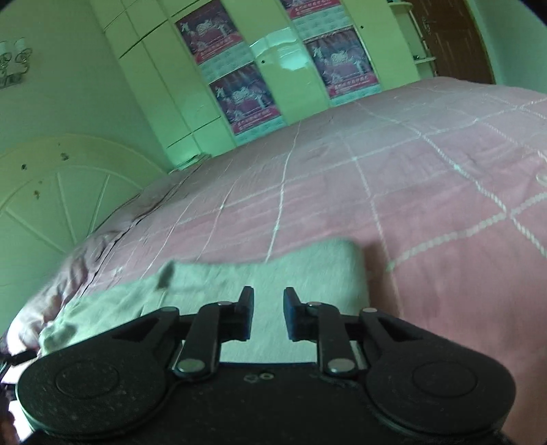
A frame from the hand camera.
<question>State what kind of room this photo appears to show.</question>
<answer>It appears to show a bedroom.</answer>
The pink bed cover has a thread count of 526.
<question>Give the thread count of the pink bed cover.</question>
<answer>526</answer>
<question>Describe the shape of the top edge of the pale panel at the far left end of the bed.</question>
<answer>curved, like an arch</answer>
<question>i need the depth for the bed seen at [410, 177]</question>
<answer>31.6 cm.</answer>
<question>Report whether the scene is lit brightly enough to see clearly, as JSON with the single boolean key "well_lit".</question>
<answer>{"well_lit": true}</answer>
